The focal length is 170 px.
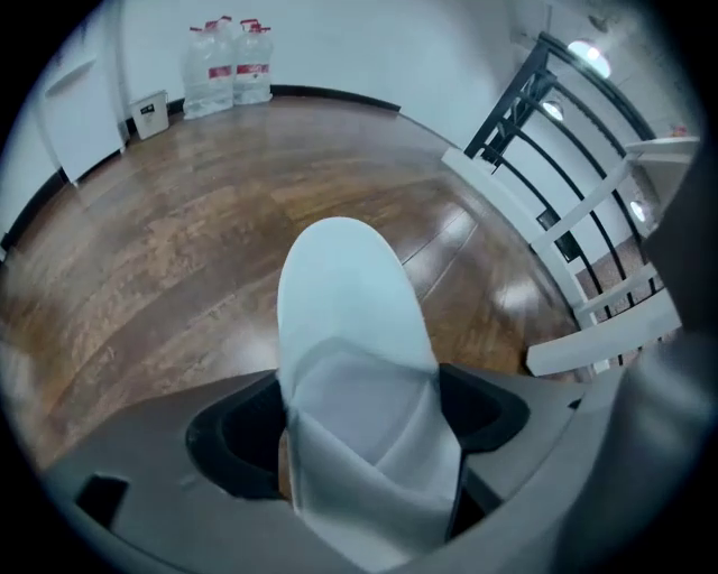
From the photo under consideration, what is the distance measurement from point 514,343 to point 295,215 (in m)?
0.54

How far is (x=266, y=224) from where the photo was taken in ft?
0.83

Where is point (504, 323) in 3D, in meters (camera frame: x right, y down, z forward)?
(0.332, 0.088, 0.318)

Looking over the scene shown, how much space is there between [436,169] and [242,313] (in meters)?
0.92

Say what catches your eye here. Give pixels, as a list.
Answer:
- slipper (346, 303)

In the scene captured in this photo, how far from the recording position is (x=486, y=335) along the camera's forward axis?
282 mm

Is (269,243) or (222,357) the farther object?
(269,243)

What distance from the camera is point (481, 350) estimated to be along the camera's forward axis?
10.32 inches

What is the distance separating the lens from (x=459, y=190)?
63.5 centimetres

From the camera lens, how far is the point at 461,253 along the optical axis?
0.38 metres

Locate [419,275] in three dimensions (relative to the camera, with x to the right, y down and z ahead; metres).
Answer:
(0.107, -0.019, 0.300)

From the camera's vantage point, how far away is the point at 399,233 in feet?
1.12

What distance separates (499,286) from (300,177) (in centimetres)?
57.2

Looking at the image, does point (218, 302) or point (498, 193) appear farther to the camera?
point (498, 193)

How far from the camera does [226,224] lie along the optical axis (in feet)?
0.75

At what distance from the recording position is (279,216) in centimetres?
26.8

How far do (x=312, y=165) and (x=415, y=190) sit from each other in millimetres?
311

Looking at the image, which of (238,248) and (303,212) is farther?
(303,212)
